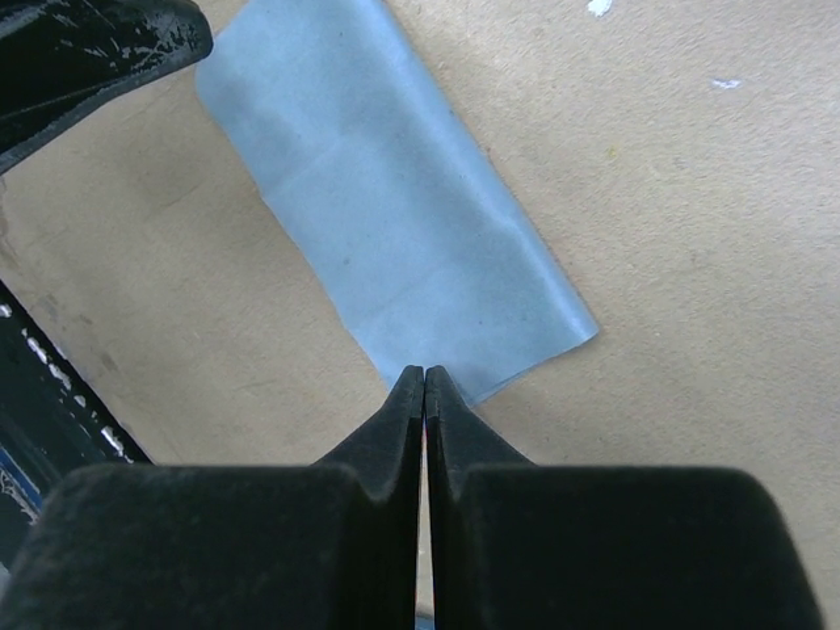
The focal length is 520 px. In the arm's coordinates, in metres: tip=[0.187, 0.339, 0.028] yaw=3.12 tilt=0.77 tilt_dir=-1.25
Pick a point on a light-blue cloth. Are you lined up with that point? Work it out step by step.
Light-blue cloth: pixel (436, 269)
Going straight down, the gripper lands at: (440, 363)
Gap right in the picture: about -0.002 m
Gap up in the picture: about 0.030 m
Picture right, in the arm's axes = (cos(yaw), sin(yaw)) = (cos(3.12), sin(3.12)) = (-1.000, 0.022)
Picture up, in the arm's axes = (-sin(yaw), cos(yaw)) = (-0.022, -1.000)
Move = gap right * picture right + gap up * picture up = -0.002 * (-1.000, 0.022) + 0.030 * (-0.022, -1.000) = (0.001, -0.030) m
Goal = tip + move = (0.187, 0.339) + (0.001, -0.030) = (0.188, 0.309) m
Length of the move = sqrt(0.001^2 + (-0.030)^2) = 0.030 m
Lined up (within 0.02 m)? 0.030 >= 0.02, so no
